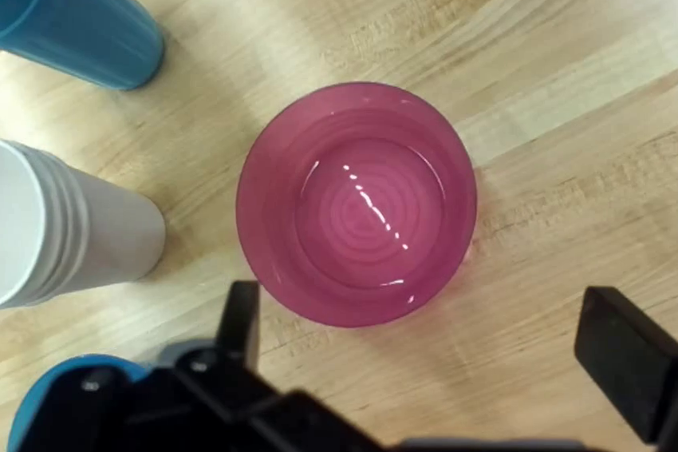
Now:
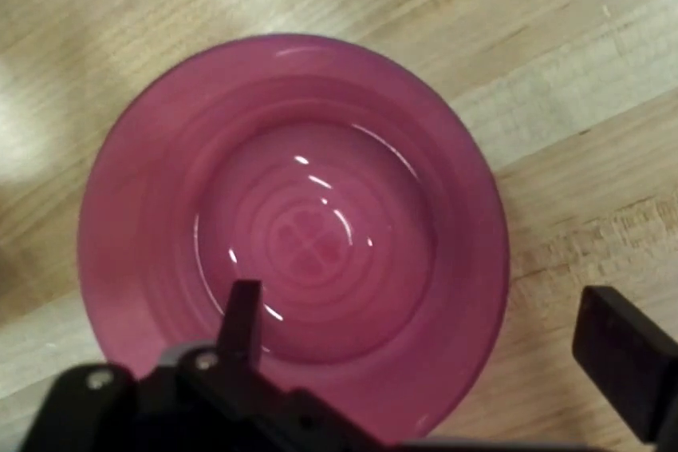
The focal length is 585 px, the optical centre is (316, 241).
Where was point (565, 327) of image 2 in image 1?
[526, 261]
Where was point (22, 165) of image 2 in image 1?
[189, 173]
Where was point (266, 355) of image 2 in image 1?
[338, 285]
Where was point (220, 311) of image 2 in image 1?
[309, 257]
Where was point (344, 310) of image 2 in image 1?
[387, 253]
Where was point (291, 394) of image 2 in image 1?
on the gripper
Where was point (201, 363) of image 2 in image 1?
on the gripper
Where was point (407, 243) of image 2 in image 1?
[427, 210]
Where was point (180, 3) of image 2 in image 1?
[293, 75]
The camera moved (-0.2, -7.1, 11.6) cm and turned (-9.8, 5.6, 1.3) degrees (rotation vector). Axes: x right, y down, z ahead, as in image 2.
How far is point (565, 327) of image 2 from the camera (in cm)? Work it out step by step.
Same point in image 1: (526, 261)
Lens distortion: small
Without the rotation = (526, 261) rotated by (9.8, -5.6, -1.3) degrees = (464, 157)
Disparity in y = 157 − 327 = -170 px
Pixels from centre = 157 − 241 = -84 px
Depth = (focal length × move down − pixels from centre × move ahead) / disparity = (585 × (-7.1) − (-84) × 11.6) / (-170) = (-4153.5 − (-974.4)) / (-170) = -3179.1 / (-170) = 18.7 cm
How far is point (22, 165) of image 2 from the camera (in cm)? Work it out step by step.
Same point in image 1: (189, 173)
Lens distortion: small
Without the rotation = (189, 173) rotated by (9.8, -5.6, -1.3) degrees = (119, 69)
Disparity in x = 119 − 22 = 97 px
Pixels from centre = 119 − 316 = -197 px
Depth = (focal length × move right − pixels from centre × move ahead) / disparity = (585 × (-0.2) − (-197) × 11.6) / 97 = (-117 − (-2285.2)) / 97 = 2168.2 / 97 = 22.4 cm
